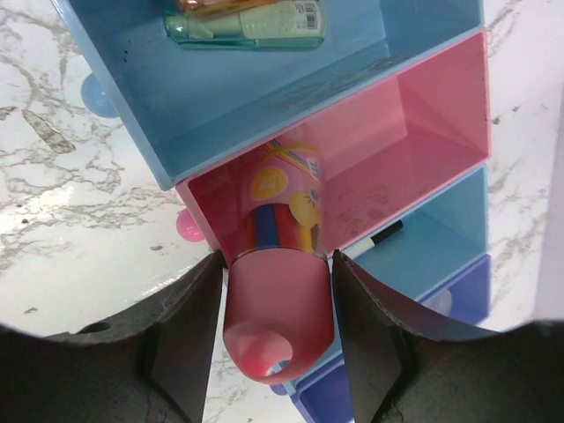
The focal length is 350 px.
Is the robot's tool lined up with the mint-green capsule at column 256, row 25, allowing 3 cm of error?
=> no
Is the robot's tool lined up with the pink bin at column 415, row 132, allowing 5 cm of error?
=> no
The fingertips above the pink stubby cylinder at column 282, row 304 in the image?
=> yes
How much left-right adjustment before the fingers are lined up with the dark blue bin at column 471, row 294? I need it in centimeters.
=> right 16.2 cm
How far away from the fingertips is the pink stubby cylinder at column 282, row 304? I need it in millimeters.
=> 32 mm
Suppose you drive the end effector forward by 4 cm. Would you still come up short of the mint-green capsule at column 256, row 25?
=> yes
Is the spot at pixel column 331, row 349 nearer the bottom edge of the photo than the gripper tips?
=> yes
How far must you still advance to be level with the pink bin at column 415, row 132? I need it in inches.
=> 5.1 in
